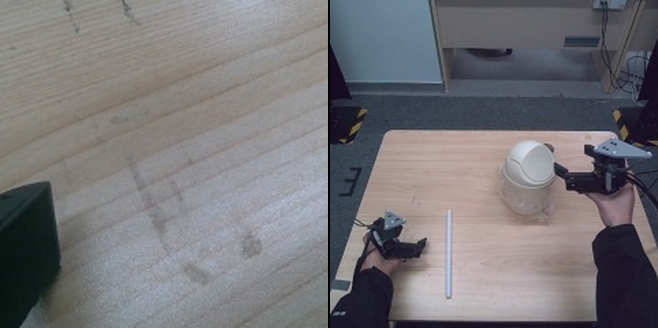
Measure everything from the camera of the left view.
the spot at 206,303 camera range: 9.4 cm
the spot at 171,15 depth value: 14.3 cm
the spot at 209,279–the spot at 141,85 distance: 7.0 cm
